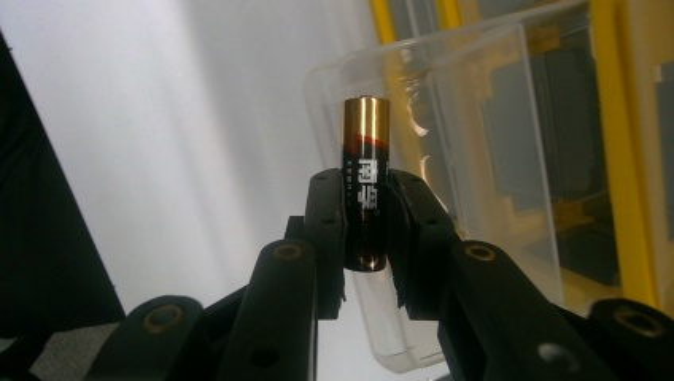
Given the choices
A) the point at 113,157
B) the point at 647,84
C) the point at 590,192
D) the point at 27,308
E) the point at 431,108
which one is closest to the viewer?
the point at 647,84

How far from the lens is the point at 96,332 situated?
3.263 ft

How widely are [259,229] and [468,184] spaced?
18.4 cm

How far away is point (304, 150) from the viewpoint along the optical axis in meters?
0.308

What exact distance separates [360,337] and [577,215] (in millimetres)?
224

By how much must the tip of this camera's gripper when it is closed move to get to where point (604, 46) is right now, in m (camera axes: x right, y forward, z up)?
(0.079, 0.000, 0.054)

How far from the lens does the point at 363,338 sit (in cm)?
34.5

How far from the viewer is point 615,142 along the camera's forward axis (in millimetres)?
118

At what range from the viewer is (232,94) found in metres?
0.291

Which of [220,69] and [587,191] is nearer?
[587,191]

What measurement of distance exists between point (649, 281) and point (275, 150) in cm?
25.4

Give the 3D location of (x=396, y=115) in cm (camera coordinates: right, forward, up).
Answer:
(5.2, 29.7, 6.5)

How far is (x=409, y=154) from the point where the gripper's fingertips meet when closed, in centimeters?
20.2

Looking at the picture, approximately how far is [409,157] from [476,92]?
11.8 centimetres

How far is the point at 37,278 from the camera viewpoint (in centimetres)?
36.5

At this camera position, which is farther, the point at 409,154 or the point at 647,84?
the point at 409,154

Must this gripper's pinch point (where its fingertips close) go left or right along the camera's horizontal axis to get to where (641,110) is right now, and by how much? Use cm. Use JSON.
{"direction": "right", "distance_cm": 8.9}

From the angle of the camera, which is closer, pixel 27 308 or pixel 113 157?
pixel 113 157

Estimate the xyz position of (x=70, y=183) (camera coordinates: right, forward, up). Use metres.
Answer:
(-0.216, 0.279, 0.006)

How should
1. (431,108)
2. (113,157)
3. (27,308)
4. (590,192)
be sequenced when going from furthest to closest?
1. (27,308)
2. (113,157)
3. (431,108)
4. (590,192)

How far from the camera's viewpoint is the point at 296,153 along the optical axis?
0.307 metres

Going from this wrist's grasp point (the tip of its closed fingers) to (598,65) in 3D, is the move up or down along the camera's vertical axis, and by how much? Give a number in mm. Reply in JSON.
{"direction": "up", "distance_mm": 49}

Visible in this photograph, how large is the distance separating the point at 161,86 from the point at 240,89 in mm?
63

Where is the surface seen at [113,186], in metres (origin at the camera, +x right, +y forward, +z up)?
(-0.185, 0.285, 0.003)

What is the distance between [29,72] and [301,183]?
0.225 meters

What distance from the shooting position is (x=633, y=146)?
11.4 cm

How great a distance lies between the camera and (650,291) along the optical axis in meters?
0.123
